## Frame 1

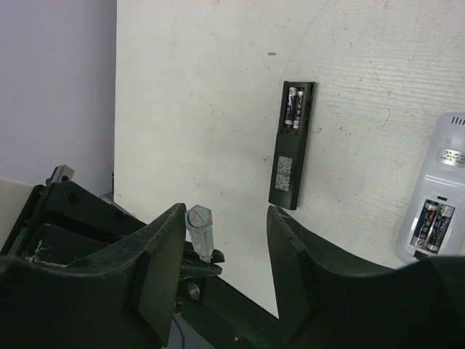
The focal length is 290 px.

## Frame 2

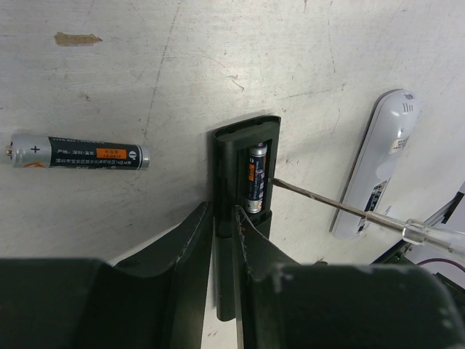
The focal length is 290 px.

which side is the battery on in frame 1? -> right
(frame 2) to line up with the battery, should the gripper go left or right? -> left
